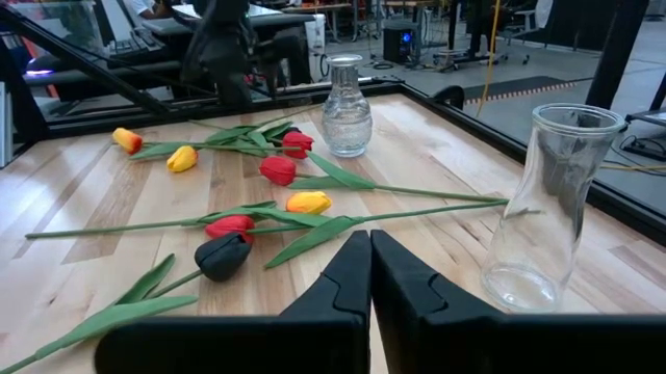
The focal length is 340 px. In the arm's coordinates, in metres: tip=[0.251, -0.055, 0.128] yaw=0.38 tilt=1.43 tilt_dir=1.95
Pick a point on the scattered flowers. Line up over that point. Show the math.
Scattered flowers: at (278, 170)
Where the gripper would land: below the image
Gap right in the image ~ -0.091 m
Gap up in the image ~ 0.297 m
Image right, in the arm's axes = (cos(yaw), sin(yaw)) = (cos(0.38), sin(0.38)) = (0.929, 0.371)
Image up, in the arm's axes = (-sin(yaw), cos(yaw)) = (-0.371, 0.929)
Move = gap right * image right + gap up * image up = -0.091 * (0.929, 0.371) + 0.297 * (-0.371, 0.929) = (-0.195, 0.242) m
Target = tip + move = (0.251, -0.055) + (-0.195, 0.242) = (0.056, 0.187) m
Length of the move = sqrt((-0.195)**2 + 0.242**2) = 0.311 m
Lined up before moving (within 0.02 m)? 0.311 >= 0.02, so no
